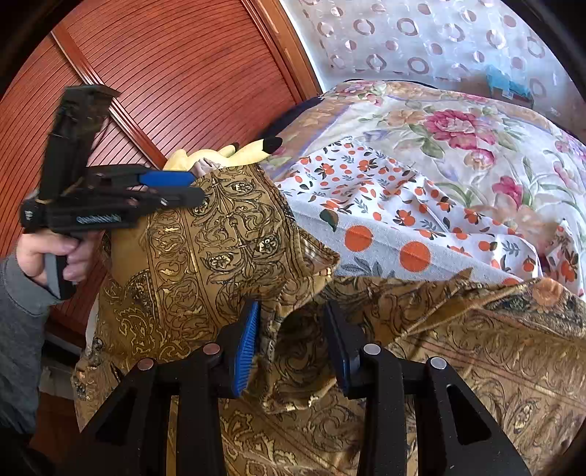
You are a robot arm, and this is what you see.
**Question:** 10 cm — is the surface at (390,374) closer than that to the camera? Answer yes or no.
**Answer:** Yes

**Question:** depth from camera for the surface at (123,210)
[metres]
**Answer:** 0.129

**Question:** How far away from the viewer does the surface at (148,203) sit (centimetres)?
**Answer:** 15.2

